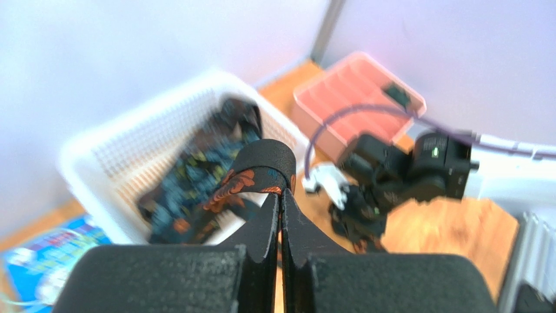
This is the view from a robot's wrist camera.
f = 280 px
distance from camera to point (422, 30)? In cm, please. 65.5 centimeters
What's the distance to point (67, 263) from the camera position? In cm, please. 38.4 centimeters
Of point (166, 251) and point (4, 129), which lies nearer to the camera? Point (166, 251)
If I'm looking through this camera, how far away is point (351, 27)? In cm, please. 77.1 centimeters
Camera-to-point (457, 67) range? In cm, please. 65.1 centimeters
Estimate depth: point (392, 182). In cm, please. 38.7 centimeters
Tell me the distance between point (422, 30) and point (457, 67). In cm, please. 11.9 centimeters
